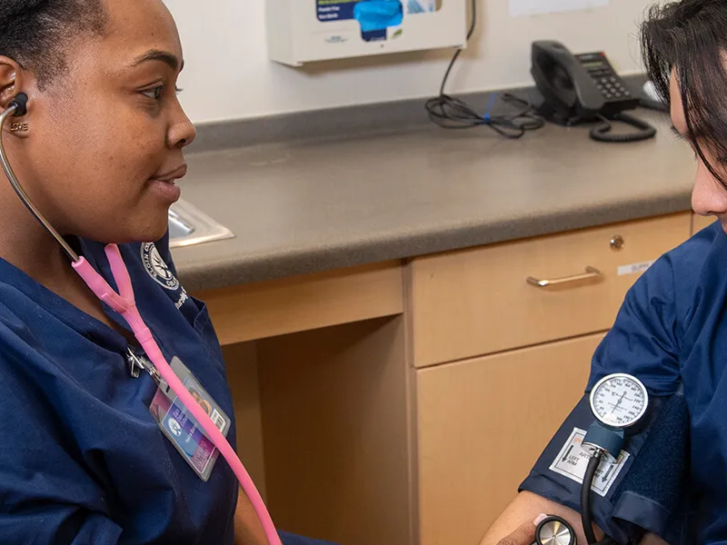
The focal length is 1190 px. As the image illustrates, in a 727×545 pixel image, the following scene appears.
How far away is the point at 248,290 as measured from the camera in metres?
1.61

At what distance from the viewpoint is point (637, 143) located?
210 cm

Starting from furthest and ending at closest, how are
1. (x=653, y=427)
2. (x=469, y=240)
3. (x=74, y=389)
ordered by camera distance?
(x=469, y=240)
(x=653, y=427)
(x=74, y=389)

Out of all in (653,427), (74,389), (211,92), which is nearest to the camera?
(74,389)

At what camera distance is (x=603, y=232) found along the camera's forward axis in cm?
178

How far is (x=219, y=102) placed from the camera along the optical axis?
215 centimetres

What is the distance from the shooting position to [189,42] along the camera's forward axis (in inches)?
81.9

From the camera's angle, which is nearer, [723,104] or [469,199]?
[723,104]

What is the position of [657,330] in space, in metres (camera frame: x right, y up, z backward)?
(0.31, -0.06, -1.28)

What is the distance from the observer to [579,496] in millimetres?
1224

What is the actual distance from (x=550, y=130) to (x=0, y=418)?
1.52 meters

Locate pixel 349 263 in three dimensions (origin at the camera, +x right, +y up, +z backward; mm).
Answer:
(-19, 12, -1607)

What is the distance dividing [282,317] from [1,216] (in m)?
0.68

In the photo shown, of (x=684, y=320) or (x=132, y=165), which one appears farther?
(x=684, y=320)

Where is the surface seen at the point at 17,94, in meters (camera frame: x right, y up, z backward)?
(-0.28, 0.15, -0.97)

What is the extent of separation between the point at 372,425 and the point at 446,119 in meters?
0.67

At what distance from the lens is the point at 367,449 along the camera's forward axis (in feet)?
6.47

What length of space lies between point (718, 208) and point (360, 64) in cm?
122

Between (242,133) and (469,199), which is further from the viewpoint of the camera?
(242,133)

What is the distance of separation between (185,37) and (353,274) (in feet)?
2.14

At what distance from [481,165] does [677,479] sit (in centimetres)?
88

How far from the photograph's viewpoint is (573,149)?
2.07 meters

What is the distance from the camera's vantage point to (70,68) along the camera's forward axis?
97 cm
